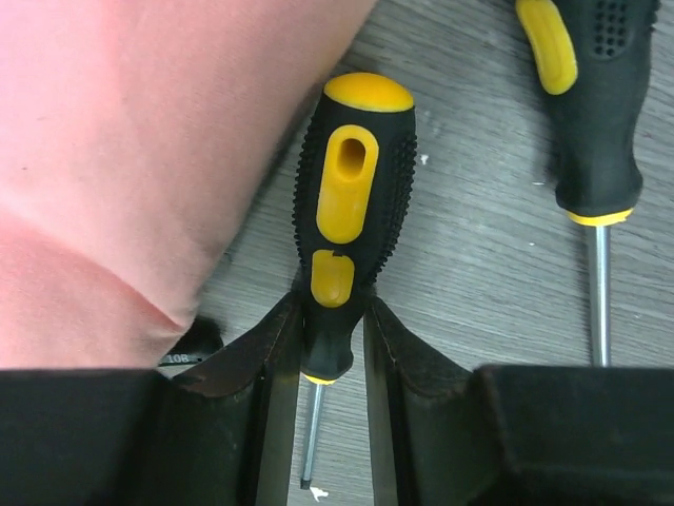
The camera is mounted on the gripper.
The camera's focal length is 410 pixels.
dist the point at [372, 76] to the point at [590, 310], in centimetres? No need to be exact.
12 centimetres
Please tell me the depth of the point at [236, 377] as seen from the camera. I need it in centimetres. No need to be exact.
7 centimetres
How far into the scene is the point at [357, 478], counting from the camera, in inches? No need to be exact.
8 inches
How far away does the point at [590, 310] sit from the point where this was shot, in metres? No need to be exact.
0.15 metres
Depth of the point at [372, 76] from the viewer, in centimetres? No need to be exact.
9 centimetres
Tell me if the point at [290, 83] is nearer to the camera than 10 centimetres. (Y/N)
Y
